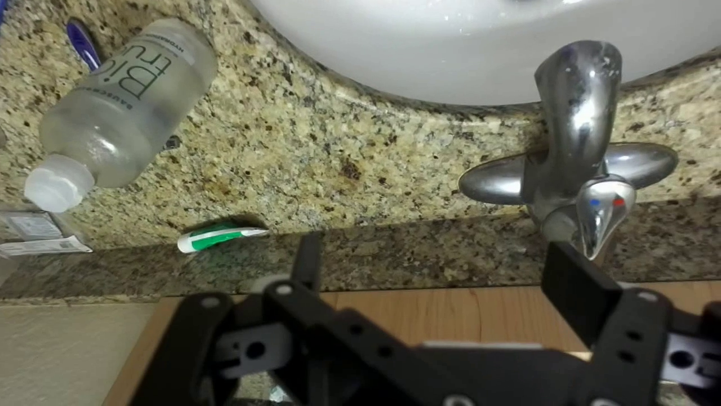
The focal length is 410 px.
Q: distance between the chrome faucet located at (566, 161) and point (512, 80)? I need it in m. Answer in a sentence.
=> Between the chrome faucet located at (566, 161) and point (512, 80), the distance is 0.099m.
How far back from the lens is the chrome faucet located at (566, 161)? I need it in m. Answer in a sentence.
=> The z-distance from the camera to the chrome faucet located at (566, 161) is 0.251m.
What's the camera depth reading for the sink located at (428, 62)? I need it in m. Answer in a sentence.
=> From the lens, the sink located at (428, 62) is about 0.324m away.
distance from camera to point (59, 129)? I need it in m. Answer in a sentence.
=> Measured from the camera, point (59, 129) is 0.227m away.
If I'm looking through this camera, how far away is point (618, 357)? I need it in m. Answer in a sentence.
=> The distance from the camera to point (618, 357) is 0.084m.
